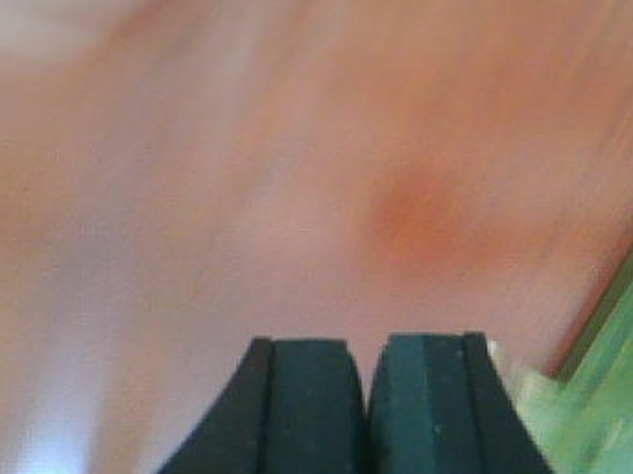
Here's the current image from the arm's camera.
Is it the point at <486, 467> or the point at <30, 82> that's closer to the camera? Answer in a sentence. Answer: Checking the point at <486, 467> against the point at <30, 82>, the one with less depth is the point at <486, 467>.
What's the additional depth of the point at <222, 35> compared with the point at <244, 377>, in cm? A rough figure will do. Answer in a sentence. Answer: Taking the point at <244, 377> as the reference, the point at <222, 35> is farther away by 8 centimetres.
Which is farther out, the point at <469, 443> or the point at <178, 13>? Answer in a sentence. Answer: For the point at <469, 443> versus the point at <178, 13>, the deeper object is the point at <178, 13>.
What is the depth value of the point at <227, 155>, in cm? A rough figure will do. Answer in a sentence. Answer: The z-distance from the camera to the point at <227, 155> is 20 centimetres.
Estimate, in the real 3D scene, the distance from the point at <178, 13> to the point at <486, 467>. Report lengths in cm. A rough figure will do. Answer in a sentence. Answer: A string stretched from the point at <178, 13> to the point at <486, 467> would measure 12 centimetres.
